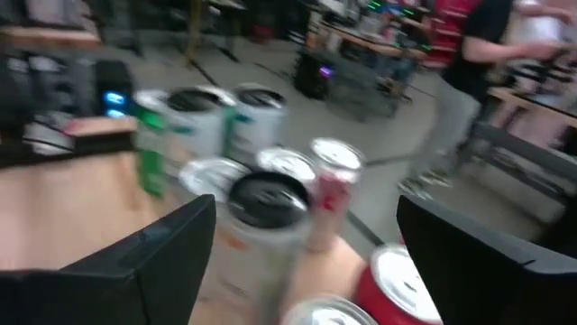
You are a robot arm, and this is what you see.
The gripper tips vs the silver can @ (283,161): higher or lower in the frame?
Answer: lower
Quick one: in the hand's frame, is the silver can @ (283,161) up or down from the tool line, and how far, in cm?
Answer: 4.2 cm down
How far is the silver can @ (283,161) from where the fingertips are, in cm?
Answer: 16.8 cm
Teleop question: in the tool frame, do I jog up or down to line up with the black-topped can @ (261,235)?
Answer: down
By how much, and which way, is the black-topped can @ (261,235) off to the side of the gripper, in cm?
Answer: 2.4 cm left
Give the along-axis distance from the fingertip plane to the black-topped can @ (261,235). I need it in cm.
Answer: 3.4 cm
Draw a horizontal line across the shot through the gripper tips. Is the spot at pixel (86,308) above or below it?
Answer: below
